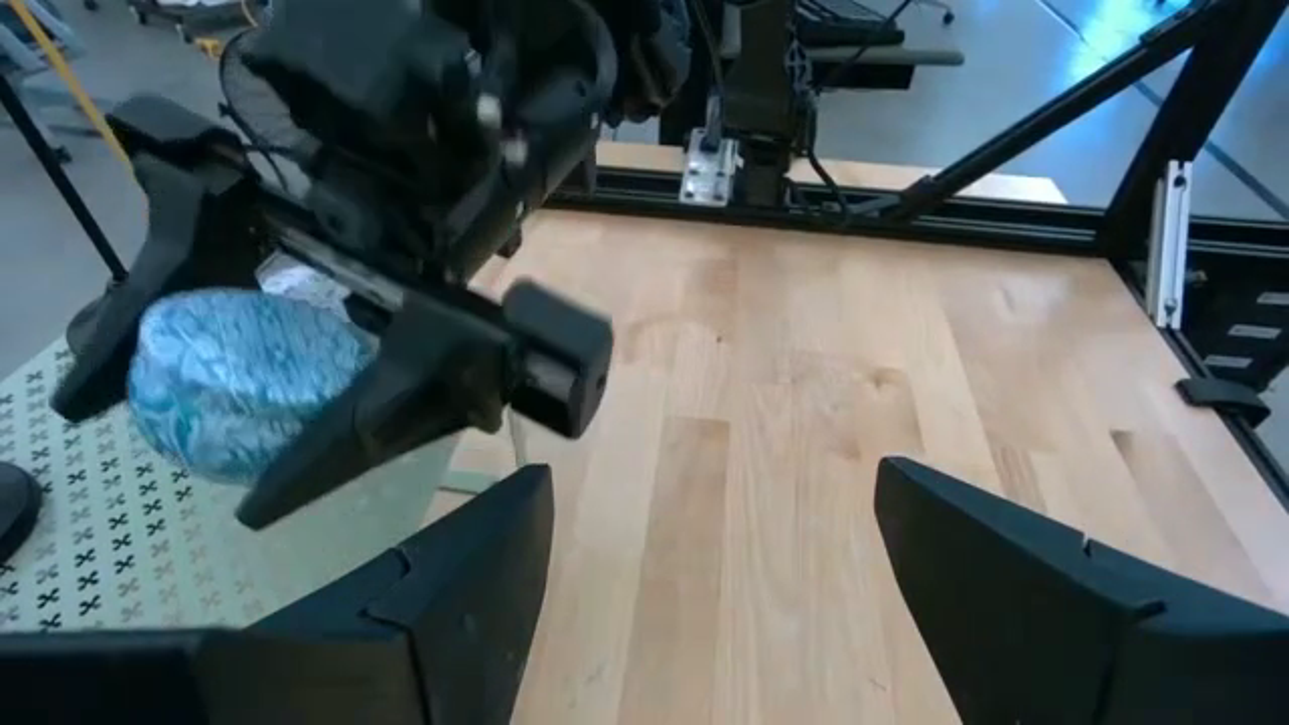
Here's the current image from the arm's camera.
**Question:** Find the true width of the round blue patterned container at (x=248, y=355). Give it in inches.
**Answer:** Approximately 2.1 in.

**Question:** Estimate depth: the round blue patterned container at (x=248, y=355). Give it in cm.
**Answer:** Approximately 17.5 cm.

